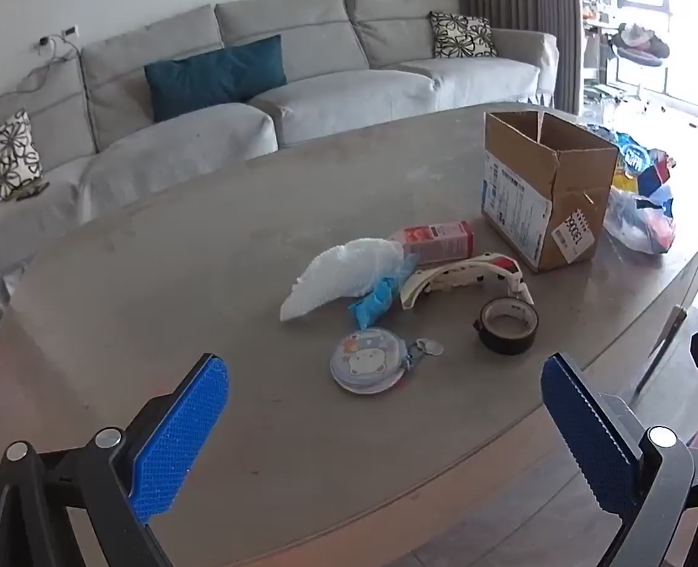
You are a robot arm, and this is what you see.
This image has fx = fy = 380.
Which is closer: the surface at x=673, y=31, the surface at x=494, y=79?
a: the surface at x=673, y=31
b: the surface at x=494, y=79
b
Tell me the distance from the viewpoint to the surface at x=427, y=63.
a: 254 cm
b: 166 cm
c: 71 cm
d: 109 cm
b
Depth estimate for the surface at x=285, y=40, please.
a: 164 cm
b: 287 cm
a
Along the viewing direction, how far away is the surface at x=619, y=63?
a: 147 cm
b: 79 cm
c: 272 cm
c
In terms of depth, which comes first from the camera: the surface at x=621, y=66 or the surface at x=259, y=293?
a: the surface at x=621, y=66
b: the surface at x=259, y=293
b
I want to know how far the surface at x=427, y=63 is from the surface at x=259, y=293.
a: 1461 cm
b: 357 cm
c: 722 cm
d: 176 cm
d
